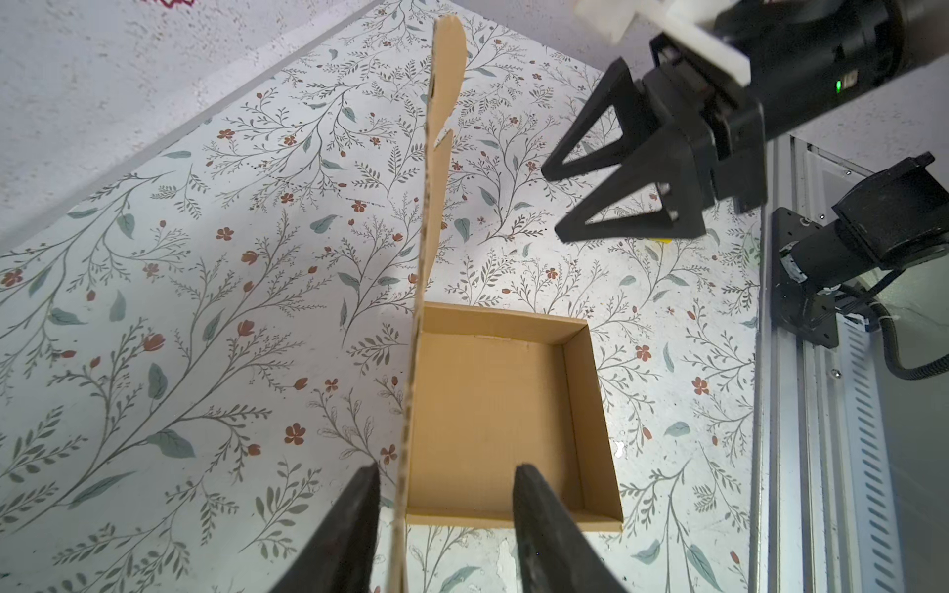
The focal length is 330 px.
[INFO] camera depth of the tan-brown cardboard paper box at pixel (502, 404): 0.30 m
[INFO] fingertip-to-tan-brown cardboard paper box lateral offset: Right: 0.05 m
